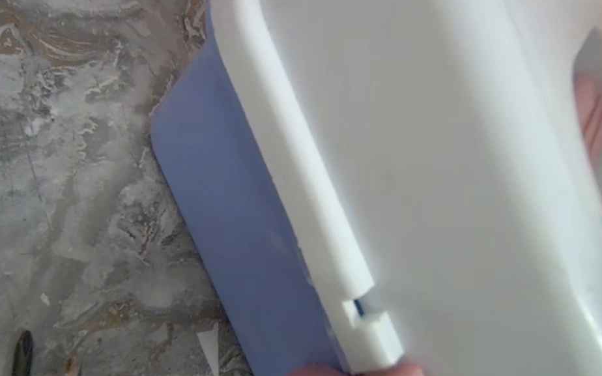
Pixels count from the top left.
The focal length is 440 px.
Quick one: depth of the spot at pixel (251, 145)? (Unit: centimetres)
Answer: 12.8
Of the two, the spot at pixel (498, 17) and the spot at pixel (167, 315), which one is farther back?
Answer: spot at pixel (167, 315)
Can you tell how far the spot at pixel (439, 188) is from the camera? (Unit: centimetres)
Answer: 9.7
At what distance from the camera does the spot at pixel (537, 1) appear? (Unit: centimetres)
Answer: 10.0
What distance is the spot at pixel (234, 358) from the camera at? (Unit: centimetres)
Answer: 17.1
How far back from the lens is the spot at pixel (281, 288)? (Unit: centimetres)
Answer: 14.0
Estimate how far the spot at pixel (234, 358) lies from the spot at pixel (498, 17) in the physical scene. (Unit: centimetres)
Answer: 14.1
